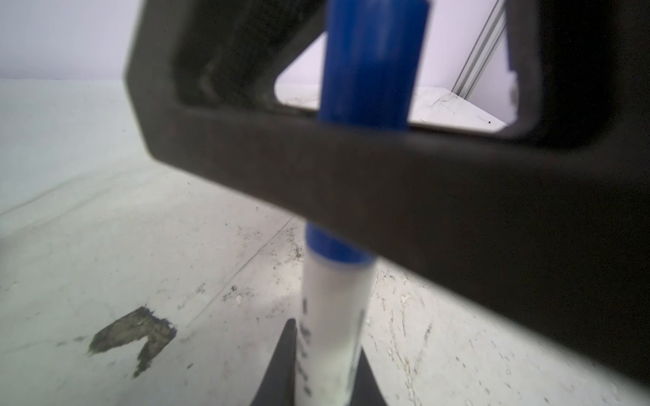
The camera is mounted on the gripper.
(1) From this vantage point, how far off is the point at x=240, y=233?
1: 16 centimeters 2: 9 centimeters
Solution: 1
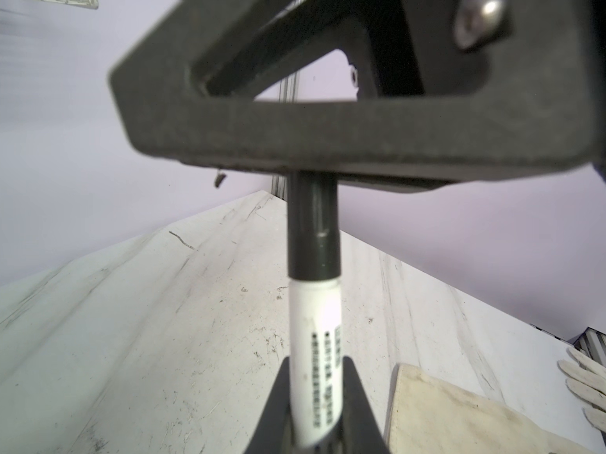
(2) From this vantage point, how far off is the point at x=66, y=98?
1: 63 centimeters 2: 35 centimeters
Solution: 2
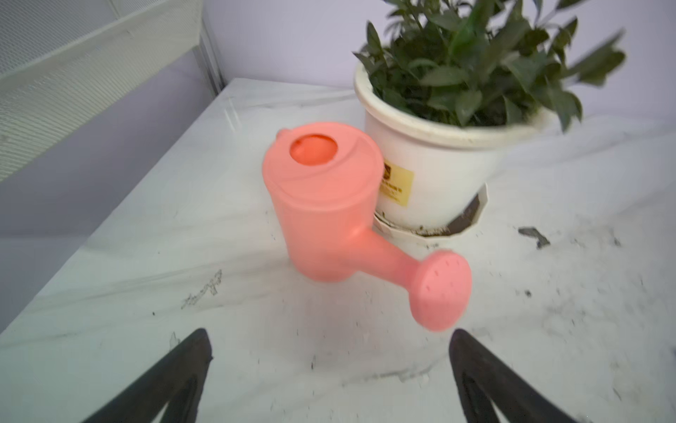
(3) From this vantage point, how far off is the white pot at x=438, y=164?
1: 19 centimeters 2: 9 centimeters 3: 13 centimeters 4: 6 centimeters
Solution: 1
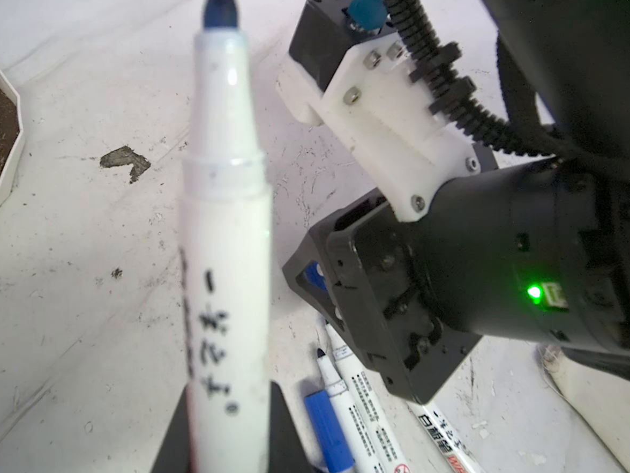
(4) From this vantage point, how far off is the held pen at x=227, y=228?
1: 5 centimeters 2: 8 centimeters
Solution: 1
